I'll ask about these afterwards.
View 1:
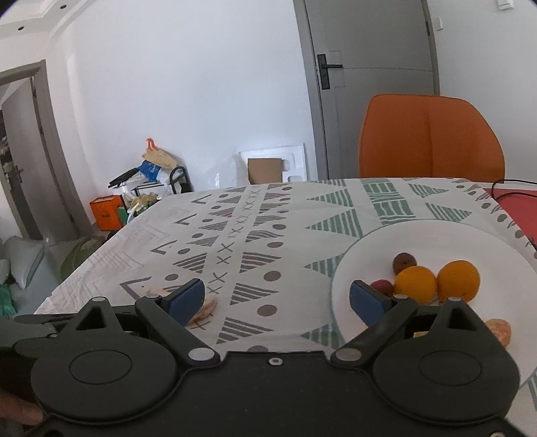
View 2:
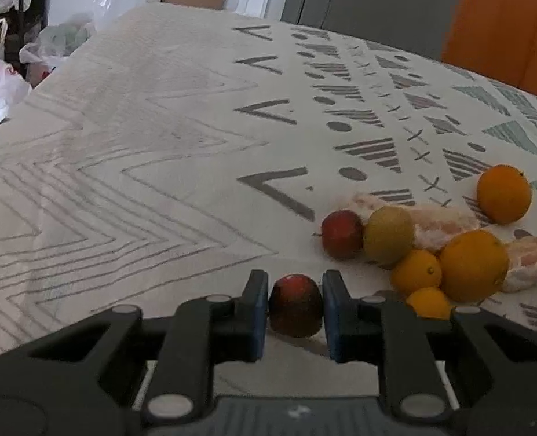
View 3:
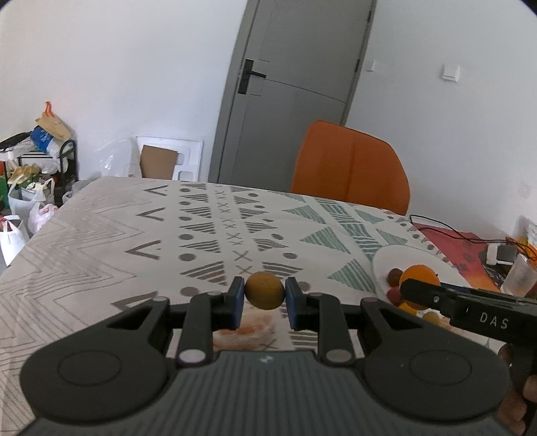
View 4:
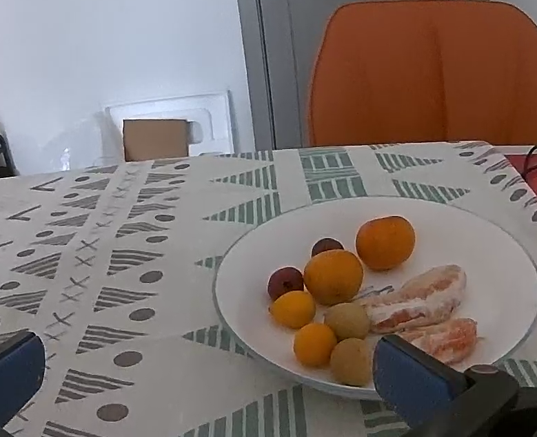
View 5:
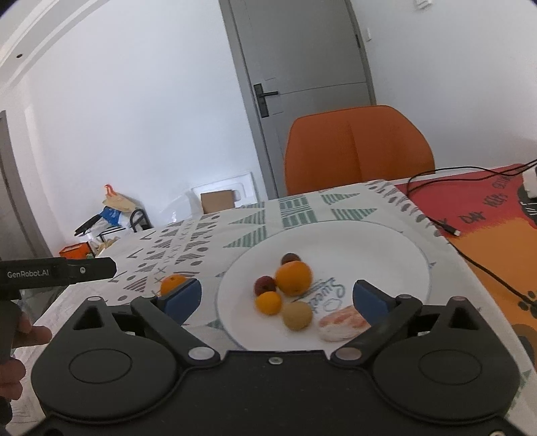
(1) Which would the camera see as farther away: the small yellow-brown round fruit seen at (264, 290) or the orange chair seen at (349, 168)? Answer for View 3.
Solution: The orange chair.
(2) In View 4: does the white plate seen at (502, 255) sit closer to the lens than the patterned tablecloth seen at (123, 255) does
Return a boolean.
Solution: True
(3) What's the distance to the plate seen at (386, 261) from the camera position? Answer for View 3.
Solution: Roughly 0.32 meters.
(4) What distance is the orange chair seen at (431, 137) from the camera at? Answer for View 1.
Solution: Roughly 0.61 meters.
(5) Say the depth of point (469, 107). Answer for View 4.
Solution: Roughly 0.83 meters.
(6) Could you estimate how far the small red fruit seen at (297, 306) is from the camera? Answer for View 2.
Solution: Roughly 0.13 meters.
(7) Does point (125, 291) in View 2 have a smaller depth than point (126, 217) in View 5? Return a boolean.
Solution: True
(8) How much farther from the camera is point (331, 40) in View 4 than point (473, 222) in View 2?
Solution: 0.56 meters.
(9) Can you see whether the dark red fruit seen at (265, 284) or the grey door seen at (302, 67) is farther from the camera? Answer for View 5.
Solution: The grey door.
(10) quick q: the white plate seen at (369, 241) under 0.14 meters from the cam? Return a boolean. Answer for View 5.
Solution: False
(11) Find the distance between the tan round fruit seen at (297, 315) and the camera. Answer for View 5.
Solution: Roughly 0.21 meters.
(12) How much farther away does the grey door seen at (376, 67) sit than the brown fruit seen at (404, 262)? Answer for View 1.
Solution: Roughly 1.05 meters.
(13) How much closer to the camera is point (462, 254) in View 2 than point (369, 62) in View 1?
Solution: 1.06 meters.
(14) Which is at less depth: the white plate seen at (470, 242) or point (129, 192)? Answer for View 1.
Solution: The white plate seen at (470, 242).
